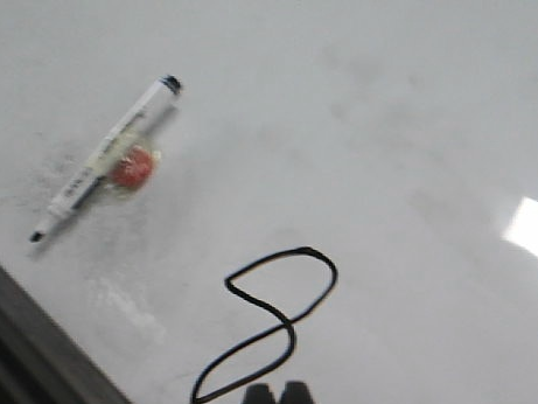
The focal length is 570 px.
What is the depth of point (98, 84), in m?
0.431
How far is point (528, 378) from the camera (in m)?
0.282
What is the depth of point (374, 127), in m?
0.357
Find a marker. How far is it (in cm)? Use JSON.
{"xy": [149, 110], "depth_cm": 39.8}
